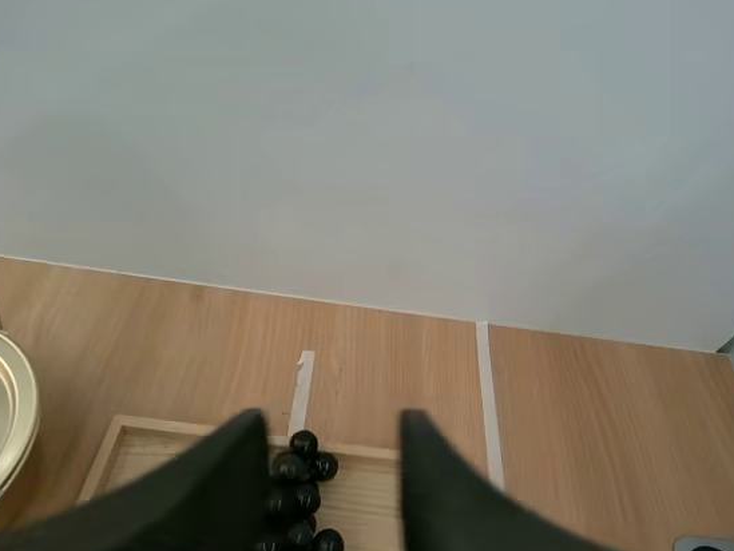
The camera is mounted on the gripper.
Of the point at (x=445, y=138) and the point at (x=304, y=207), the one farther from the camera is the point at (x=304, y=207).
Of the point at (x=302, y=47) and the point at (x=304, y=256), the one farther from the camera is the point at (x=304, y=256).
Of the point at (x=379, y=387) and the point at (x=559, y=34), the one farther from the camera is the point at (x=379, y=387).
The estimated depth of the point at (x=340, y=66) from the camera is 13.0 inches.
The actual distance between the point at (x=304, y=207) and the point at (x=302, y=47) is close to 5.2 inches.
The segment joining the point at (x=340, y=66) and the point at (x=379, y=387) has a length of 10.3 inches.
